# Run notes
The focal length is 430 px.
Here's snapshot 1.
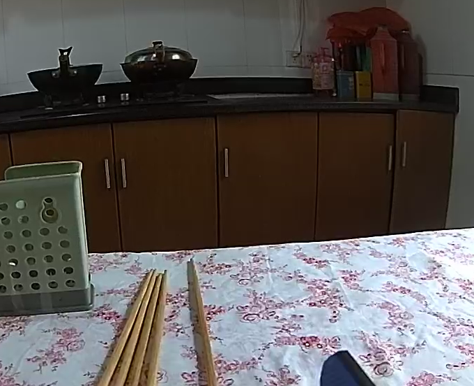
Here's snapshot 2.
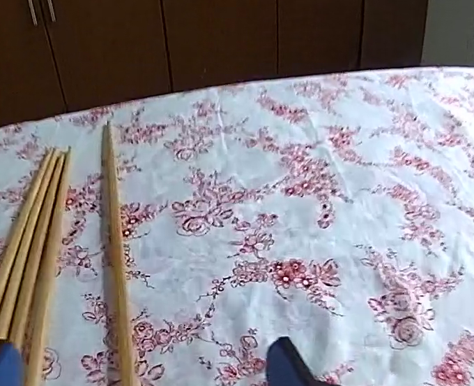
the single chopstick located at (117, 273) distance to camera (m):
0.2
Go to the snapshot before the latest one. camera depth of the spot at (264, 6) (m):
2.1
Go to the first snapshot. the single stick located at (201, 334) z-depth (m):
0.4
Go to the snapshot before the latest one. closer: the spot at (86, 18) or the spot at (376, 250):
spot at (376, 250)
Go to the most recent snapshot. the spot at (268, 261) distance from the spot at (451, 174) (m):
0.2
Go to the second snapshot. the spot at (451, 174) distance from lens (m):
0.3
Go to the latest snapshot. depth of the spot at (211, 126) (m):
0.4
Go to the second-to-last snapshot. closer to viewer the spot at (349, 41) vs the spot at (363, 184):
spot at (363, 184)
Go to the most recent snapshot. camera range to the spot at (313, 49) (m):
1.6
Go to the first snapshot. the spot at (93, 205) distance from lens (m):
1.5
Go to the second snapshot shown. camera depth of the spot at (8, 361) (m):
0.1
